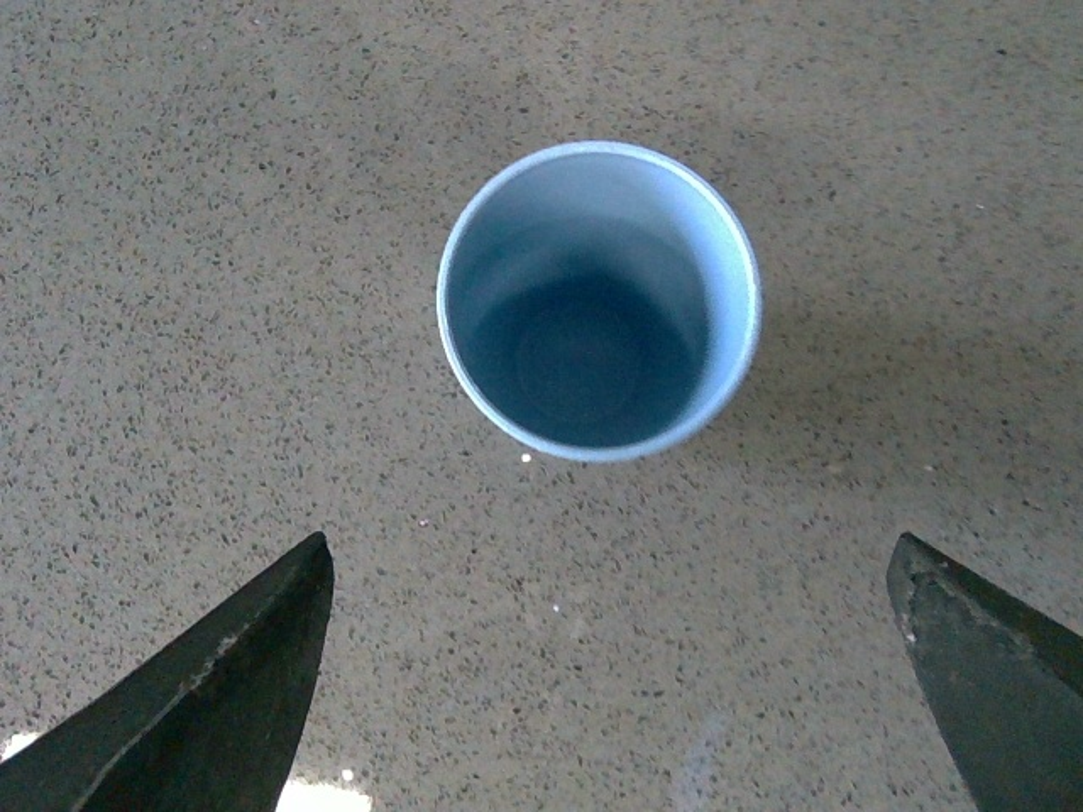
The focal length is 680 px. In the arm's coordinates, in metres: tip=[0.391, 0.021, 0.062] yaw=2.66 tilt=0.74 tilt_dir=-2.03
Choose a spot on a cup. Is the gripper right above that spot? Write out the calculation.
Cup: pixel (554, 354)
Where the gripper would land: (563, 561)
Offset right in the image ≈ -0.005 m
Offset up in the image ≈ 0.080 m
Image right, in the arm's axes = (cos(yaw), sin(yaw)) = (cos(2.66), sin(2.66)) = (-0.886, 0.463)
Image up, in the arm's axes = (-sin(yaw), cos(yaw)) = (-0.463, -0.886)
Move = offset right × image right + offset up × image up = -0.005 × (-0.886, 0.463) + 0.080 × (-0.463, -0.886) = (-0.033, -0.073) m
Goal = tip + move = (0.391, 0.021) + (-0.033, -0.073) = (0.358, -0.052) m
Distance to move = √((-0.033)² + (-0.073)²) = 0.080 m
Lined up (within 0.02 m)? 0.080 ≥ 0.02, so no
